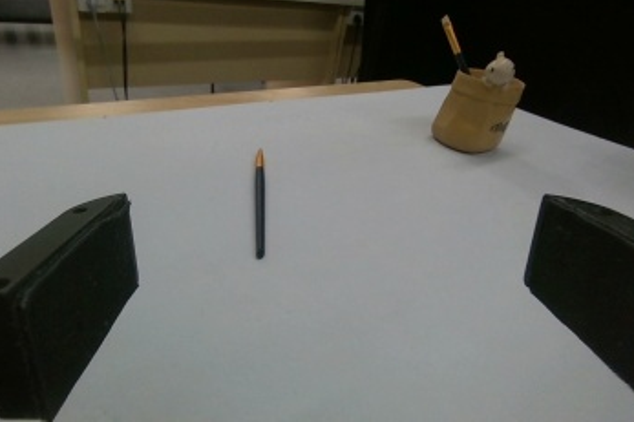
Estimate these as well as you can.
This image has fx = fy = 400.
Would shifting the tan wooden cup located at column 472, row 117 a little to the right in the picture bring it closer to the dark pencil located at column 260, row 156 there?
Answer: No
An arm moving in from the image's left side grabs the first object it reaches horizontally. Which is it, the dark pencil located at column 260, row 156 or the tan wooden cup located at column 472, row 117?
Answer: The dark pencil
